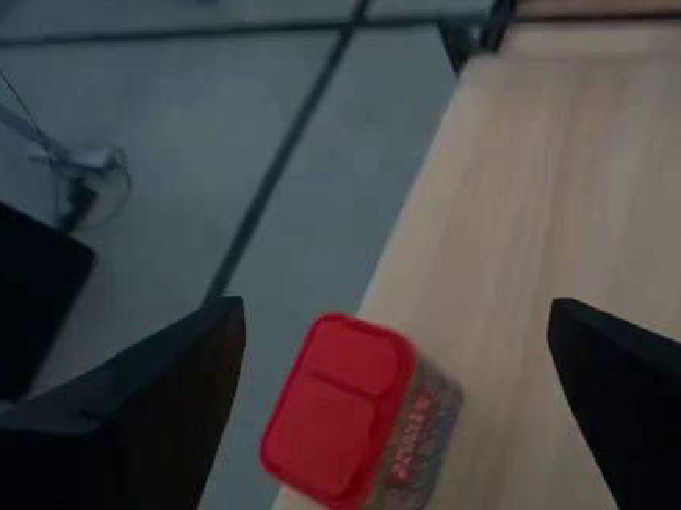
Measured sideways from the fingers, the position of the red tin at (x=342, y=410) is 16 mm to the left.
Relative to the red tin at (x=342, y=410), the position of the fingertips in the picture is higher.
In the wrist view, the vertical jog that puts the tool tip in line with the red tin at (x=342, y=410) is 63 mm down.
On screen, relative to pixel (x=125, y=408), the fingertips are higher.
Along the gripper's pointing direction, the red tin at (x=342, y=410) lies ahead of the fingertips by 48 mm.
